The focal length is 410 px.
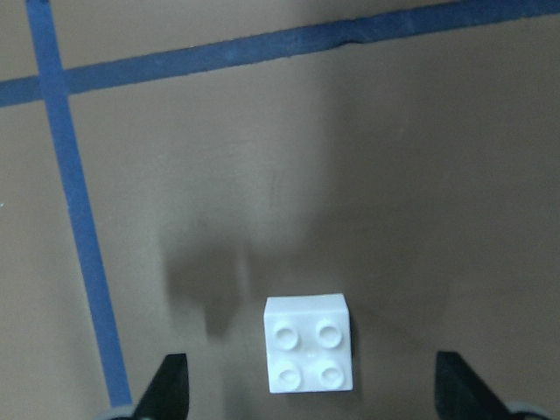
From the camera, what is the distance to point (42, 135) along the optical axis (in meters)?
0.169

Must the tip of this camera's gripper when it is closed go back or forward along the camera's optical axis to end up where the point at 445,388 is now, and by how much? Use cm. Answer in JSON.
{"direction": "back", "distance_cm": 2.4}

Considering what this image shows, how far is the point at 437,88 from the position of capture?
0.520 ft

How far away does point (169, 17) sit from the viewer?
0.160 m

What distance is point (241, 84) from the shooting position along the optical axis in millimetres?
162

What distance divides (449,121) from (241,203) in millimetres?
89

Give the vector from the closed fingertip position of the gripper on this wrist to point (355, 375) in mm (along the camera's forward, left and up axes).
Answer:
(15, -19, -14)

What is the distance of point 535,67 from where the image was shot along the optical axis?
15.6cm

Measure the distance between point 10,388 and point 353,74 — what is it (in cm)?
20.5

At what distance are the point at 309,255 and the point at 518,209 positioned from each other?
0.086 m

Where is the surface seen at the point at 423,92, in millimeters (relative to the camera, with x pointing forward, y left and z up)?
(159, -55, 47)

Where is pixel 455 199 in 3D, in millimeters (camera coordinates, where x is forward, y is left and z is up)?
(163, -70, 5)

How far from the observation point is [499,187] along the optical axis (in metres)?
0.162

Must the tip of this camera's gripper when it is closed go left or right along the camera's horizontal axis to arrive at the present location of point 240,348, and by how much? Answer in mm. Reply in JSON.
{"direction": "left", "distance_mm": 31}

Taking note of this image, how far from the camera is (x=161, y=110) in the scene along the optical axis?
165mm

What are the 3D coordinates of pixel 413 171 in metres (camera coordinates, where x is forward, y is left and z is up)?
(0.163, -0.053, 0.016)

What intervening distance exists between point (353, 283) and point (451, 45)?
0.102 m

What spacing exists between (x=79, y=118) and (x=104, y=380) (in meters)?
0.115

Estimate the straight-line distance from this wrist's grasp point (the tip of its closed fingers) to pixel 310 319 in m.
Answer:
0.016

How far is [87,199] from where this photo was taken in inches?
6.75

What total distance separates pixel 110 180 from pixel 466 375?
15.1 centimetres

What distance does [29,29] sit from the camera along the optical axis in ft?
0.536
